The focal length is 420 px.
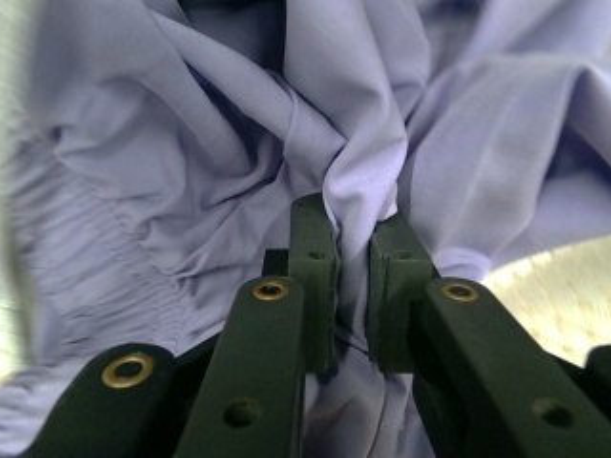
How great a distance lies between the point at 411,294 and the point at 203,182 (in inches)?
2.75

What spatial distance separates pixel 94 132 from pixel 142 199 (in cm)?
2.2

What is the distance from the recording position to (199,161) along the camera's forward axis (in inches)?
4.73

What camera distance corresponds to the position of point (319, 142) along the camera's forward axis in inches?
3.91

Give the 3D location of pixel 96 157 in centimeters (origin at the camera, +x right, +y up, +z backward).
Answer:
(-5.7, 1.9, -11.3)

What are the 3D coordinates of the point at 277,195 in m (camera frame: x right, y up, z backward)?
(-0.008, 0.009, -0.117)

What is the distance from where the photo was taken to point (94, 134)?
11.2 centimetres

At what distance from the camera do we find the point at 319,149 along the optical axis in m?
0.100

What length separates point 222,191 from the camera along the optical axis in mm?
119

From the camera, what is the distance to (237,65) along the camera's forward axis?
103 mm

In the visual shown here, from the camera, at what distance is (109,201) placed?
0.376ft

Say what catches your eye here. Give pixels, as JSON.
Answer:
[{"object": "lavender cloth", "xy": [195, 115]}]

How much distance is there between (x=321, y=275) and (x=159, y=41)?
2.89 inches

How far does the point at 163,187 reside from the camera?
0.115 m
